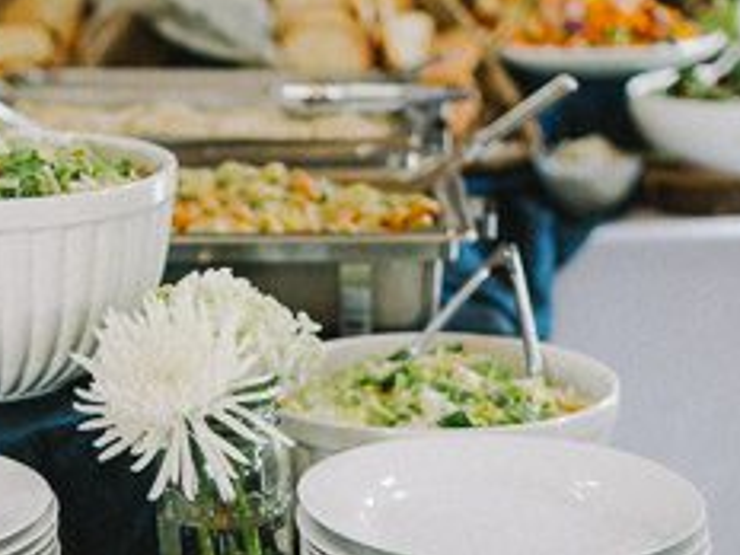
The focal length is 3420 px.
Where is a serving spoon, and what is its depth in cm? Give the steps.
Pixel: (476, 282)
Edges: (486, 205), (527, 377)
Apparent span = sqrt((527 - 486)**2 + (377 - 205)**2) = 177 px
Physical span ~ 12.4 cm
Depth = focal length * physical span / apparent span = 3420 * 12.4 / 177 = 239.6 cm
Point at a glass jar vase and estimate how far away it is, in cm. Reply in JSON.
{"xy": [231, 547], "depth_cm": 223.6}
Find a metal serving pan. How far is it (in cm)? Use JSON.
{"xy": [240, 116], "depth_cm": 333.2}
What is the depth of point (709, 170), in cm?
366.2
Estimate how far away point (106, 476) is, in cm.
245.7
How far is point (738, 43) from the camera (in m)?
3.848
